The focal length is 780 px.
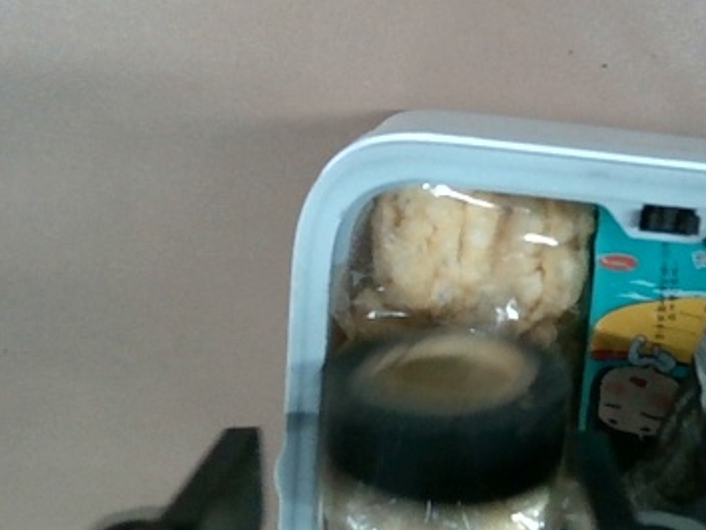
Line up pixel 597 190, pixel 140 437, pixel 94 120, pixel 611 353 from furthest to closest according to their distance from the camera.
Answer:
pixel 140 437 > pixel 94 120 > pixel 611 353 > pixel 597 190

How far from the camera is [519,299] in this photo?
0.193 meters

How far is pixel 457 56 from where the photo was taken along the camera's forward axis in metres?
0.257

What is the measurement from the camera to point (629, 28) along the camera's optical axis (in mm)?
247

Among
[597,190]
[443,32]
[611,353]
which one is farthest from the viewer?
[443,32]

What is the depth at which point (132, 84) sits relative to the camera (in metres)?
0.274

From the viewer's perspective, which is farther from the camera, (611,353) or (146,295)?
(146,295)

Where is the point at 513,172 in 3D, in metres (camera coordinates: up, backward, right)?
(0.018, -0.146, 0.031)

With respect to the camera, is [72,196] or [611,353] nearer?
[611,353]

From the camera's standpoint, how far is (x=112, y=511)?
321mm

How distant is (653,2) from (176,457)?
24.1 cm

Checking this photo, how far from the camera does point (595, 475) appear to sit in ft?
0.453

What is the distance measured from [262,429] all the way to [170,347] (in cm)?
4.6

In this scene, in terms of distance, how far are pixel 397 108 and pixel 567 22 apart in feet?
0.213

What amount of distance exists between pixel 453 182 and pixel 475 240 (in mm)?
44

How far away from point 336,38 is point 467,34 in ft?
0.147

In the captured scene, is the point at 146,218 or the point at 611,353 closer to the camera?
the point at 611,353

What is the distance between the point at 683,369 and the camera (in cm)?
18.3

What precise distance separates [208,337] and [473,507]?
16.4 cm

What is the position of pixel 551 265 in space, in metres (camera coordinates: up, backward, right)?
(0.000, -0.193, 0.051)

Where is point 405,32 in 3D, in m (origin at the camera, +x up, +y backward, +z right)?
(0.079, -0.257, 0.018)

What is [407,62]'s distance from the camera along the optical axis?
26.0cm

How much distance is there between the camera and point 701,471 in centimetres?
15.1
